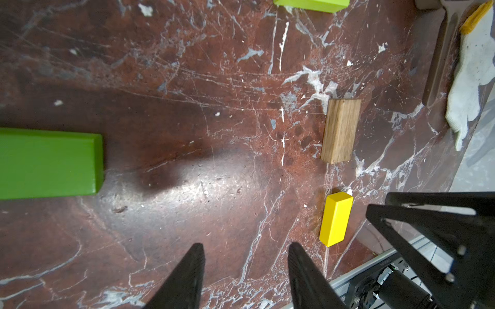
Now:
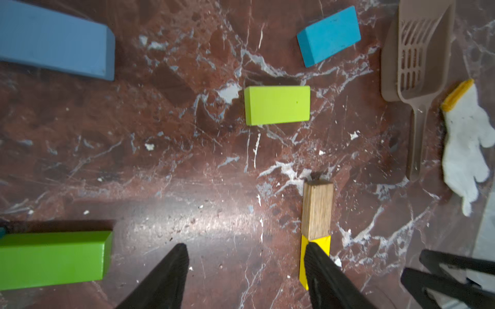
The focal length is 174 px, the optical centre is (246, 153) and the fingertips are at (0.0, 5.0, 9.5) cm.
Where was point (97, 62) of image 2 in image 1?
out of view
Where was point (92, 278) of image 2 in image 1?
[82, 191]
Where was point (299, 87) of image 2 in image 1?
out of view
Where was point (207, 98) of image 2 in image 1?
out of view
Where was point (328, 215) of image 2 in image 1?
[352, 136]
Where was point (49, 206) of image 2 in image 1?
out of view
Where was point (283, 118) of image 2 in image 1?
[318, 2]
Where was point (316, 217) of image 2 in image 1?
[341, 138]
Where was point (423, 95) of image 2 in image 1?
[459, 1]
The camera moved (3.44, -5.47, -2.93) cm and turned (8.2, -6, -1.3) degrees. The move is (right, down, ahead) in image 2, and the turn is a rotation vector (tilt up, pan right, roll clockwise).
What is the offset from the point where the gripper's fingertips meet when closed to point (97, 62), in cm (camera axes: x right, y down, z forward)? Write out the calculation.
Match in image 1: out of view, so can't triangulate
Depth ~ 10.8 cm
Right of the camera ~ -9.3 cm
Down from the camera ~ -5.3 cm
From the fingertips = (right, down, depth) - fingertips = (-9.3, -5.3, 10.8) - (0.0, 5.0, 9.5) = (-9.3, -10.3, 1.3) cm
Between the fingers? no
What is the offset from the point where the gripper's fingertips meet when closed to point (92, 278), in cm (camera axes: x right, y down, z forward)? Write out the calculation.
Match in image 1: (82, 191)
Lens distortion: small, but non-square pixels can throw off triangulation
Depth ~ 12.6 cm
Right of the camera ~ -11.2 cm
Down from the camera ~ 8.5 cm
From the fingertips = (right, down, depth) - fingertips = (-11.2, 8.5, 12.6) - (0.0, 5.0, 9.5) = (-11.2, 3.5, 3.1) cm
Between the fingers? no
